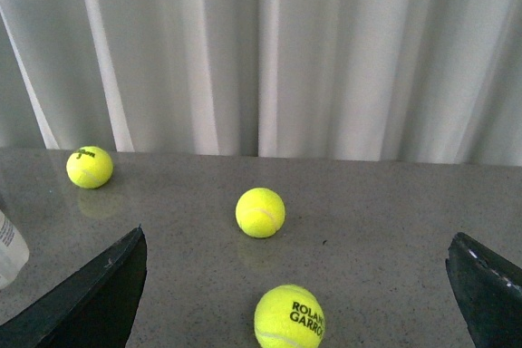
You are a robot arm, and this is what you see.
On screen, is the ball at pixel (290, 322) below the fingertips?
Yes.
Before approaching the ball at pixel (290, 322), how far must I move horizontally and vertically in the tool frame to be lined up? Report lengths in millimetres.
You'd move 17 mm to the right and 216 mm down.
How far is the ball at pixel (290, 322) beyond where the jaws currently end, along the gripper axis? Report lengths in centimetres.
12.8 cm or so.
